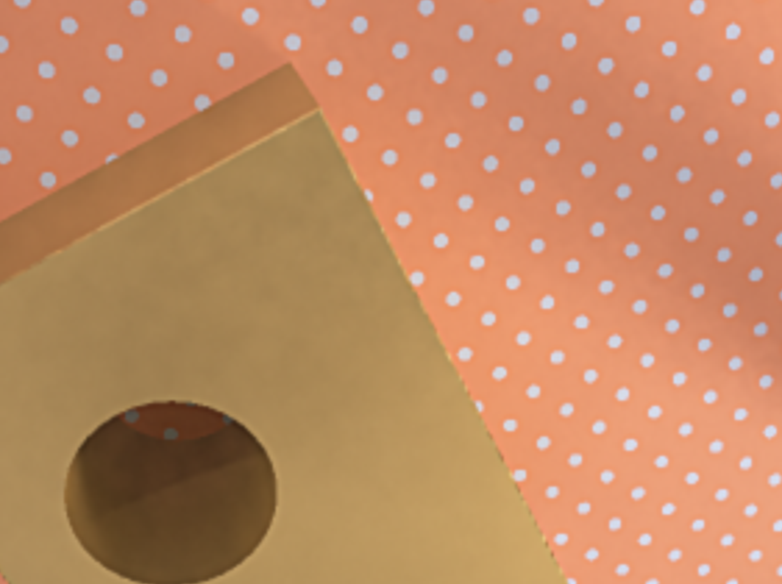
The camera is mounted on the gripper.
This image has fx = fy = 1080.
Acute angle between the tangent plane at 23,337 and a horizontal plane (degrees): 0
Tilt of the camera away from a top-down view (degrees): 21
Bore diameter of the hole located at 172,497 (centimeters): 3.9
